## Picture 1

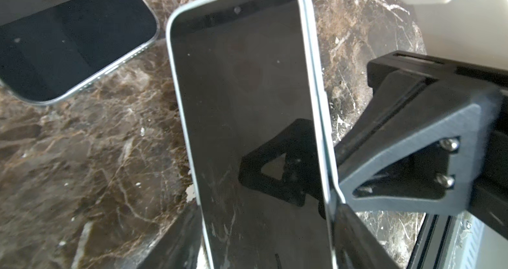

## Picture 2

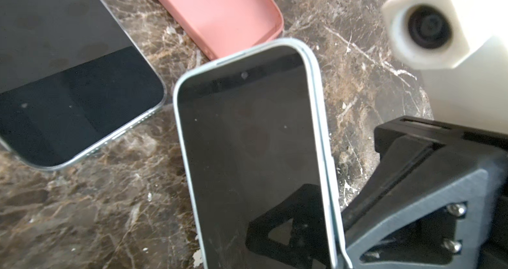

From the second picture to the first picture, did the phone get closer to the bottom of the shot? no
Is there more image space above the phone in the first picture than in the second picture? no
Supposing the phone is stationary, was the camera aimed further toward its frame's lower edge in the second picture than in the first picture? no
